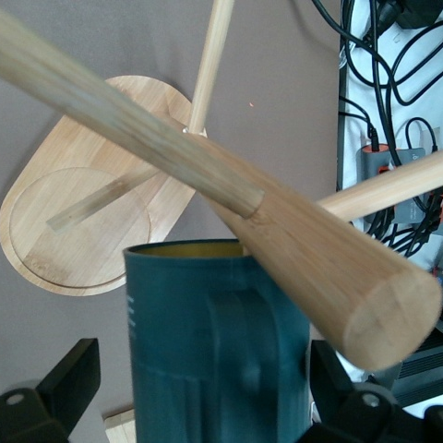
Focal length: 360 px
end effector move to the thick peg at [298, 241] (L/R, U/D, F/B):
1 inch to the right, 3 inches up and 3 inches back
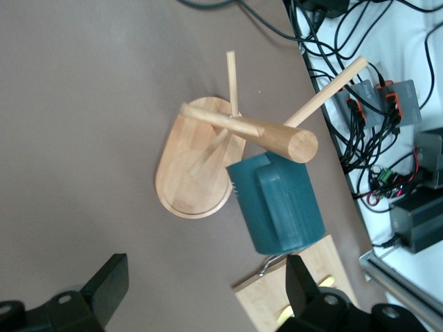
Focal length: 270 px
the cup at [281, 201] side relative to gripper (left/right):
right
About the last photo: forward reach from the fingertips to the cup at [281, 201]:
3 inches
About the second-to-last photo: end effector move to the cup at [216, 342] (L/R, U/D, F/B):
0 inches to the right, 1 inch up and 2 inches back
